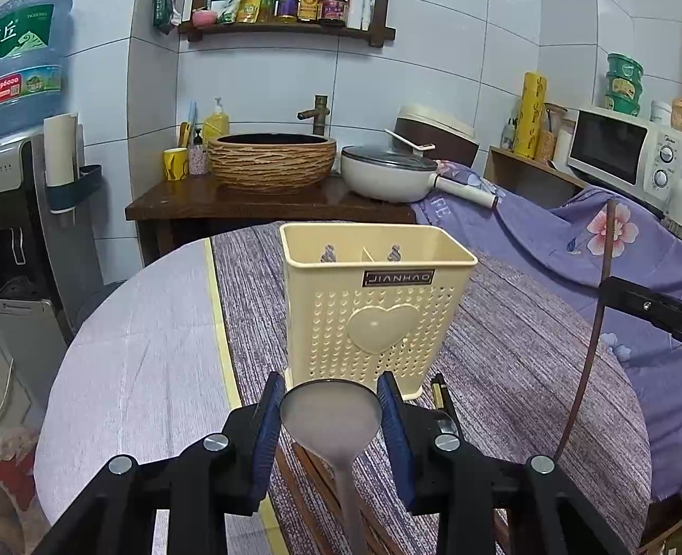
The estimated depth of the point at x=99, y=159 from the camera is 69.2 centimetres.
The estimated depth of the point at x=141, y=263 from the camera is 87.4 centimetres.
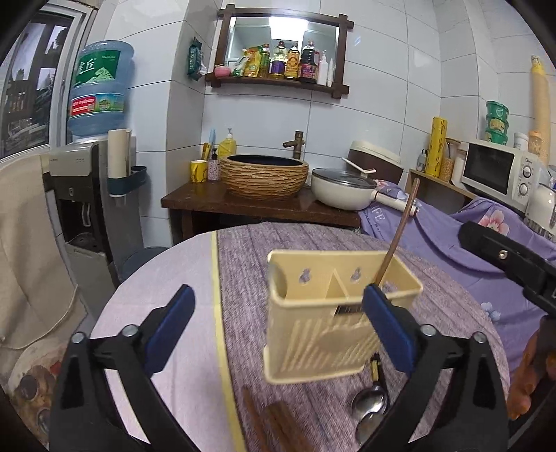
The estimated depth of the point at x=379, y=133 from the camera is 106.5 centimetres.
The estimated depth of the point at x=421, y=90 from the camera is 92.0 centimetres.
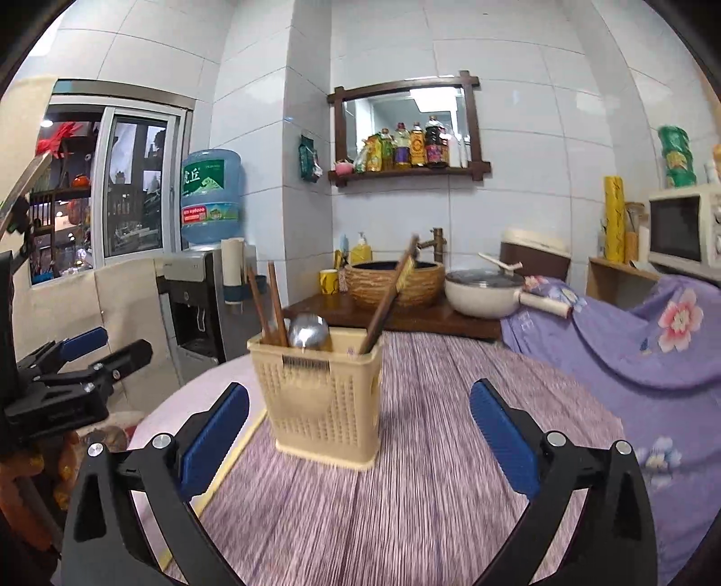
The estimated depth of the point at x=440, y=473 from the camera is 26.9 centimetres.
The estimated depth of the point at x=391, y=145 from the camera is 110.2 centimetres.
